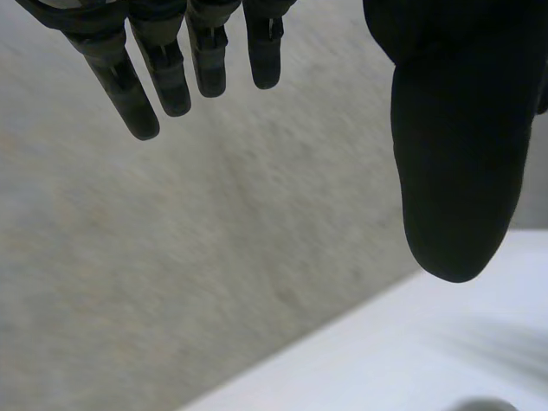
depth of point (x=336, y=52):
83.4 cm.
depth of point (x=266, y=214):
74.7 cm.
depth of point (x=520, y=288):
64.7 cm.
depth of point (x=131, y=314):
64.9 cm.
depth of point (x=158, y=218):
67.6 cm.
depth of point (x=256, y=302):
72.8 cm.
